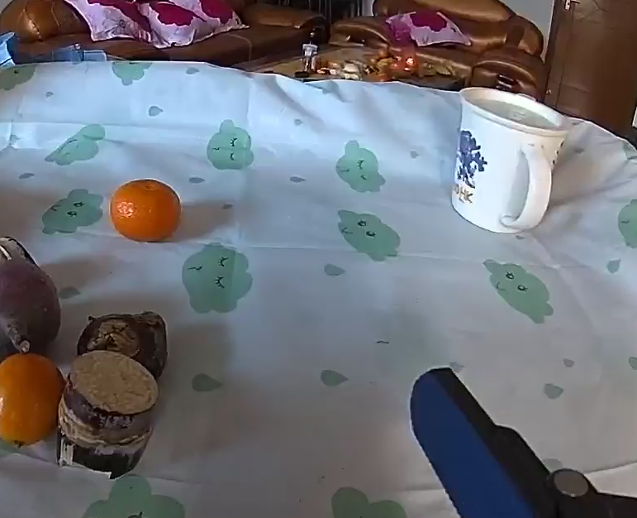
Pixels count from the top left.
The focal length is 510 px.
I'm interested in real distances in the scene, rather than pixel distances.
how far away is the spot at 78,210 from the spot at 383,266 ~0.23 m
I'm trying to figure out if the spot at 78,210 or the spot at 447,200 is closer to the camera. Which? The spot at 78,210
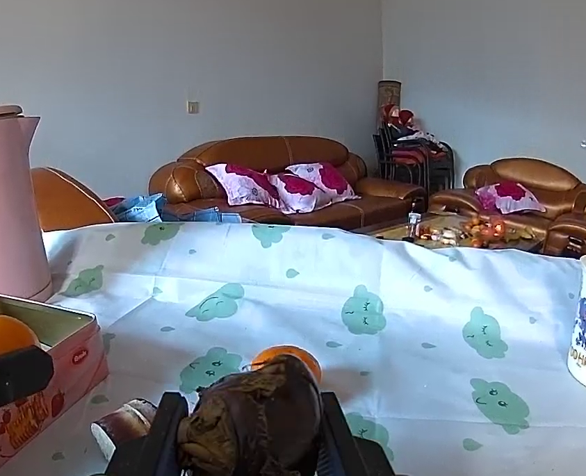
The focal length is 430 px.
how far away is the spot at 551,439 from the spot at 58,10 ~2.94 m
I'm trying to figure out if the spot at 468,357 or the spot at 235,411 is closer to the camera. Which? The spot at 235,411
